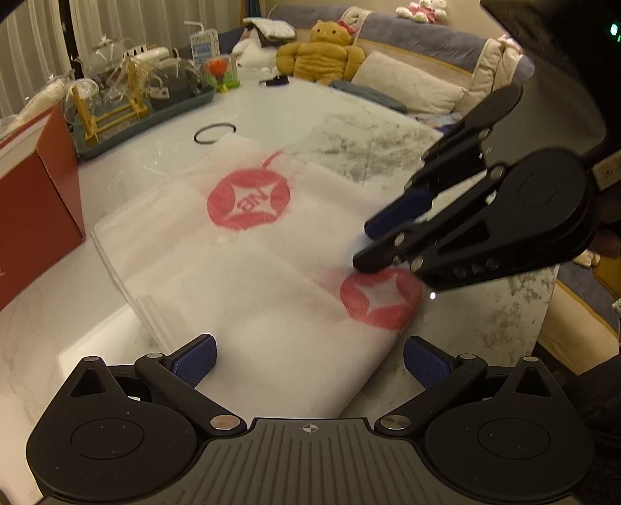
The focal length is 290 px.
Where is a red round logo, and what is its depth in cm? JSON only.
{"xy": [384, 300], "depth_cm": 17.2}
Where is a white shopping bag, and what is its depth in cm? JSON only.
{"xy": [240, 249], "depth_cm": 20.0}
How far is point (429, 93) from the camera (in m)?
0.95
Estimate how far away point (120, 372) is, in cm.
8.0
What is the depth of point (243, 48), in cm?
129.6
